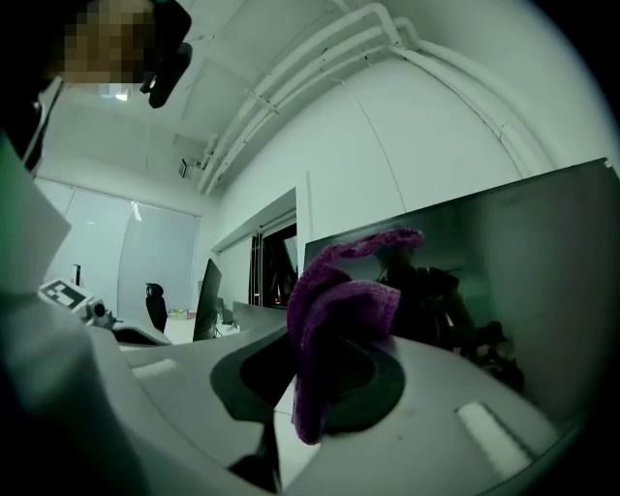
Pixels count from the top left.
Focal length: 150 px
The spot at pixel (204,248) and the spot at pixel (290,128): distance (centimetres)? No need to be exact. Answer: around 228 centimetres
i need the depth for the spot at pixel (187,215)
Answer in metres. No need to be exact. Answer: around 2.11 metres
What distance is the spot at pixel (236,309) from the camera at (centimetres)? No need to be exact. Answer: around 111 centimetres
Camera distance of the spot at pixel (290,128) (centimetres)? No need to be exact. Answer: around 125 centimetres
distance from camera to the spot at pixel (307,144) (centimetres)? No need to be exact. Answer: around 99 centimetres
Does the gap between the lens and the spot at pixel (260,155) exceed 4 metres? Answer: no
